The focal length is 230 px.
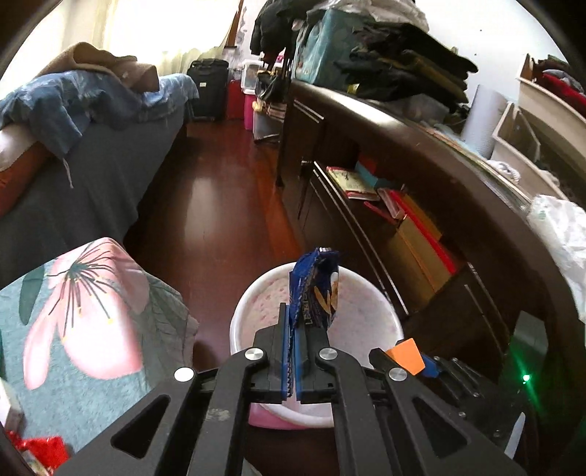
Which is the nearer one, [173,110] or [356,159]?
[356,159]

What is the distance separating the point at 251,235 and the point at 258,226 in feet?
0.236

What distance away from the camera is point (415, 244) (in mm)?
491

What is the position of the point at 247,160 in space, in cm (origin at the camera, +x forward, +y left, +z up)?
(150.0, 30.2, 65.0)

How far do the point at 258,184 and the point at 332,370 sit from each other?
51.86 inches

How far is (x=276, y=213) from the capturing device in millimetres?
1129

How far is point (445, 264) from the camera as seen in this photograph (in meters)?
0.333

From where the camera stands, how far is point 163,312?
0.255 meters

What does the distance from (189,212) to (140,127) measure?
49.4 centimetres

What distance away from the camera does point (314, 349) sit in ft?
0.283

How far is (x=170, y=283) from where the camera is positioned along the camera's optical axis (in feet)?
2.420

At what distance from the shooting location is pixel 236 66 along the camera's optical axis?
178.9 cm

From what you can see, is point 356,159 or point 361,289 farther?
point 356,159

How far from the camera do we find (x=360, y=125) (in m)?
0.449

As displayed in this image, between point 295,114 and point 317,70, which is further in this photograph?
point 295,114

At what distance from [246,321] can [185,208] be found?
0.961 metres

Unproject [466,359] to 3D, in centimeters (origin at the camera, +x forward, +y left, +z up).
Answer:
(22.5, -26.1, -15.8)

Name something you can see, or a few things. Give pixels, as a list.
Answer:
- wrapper (315, 293)
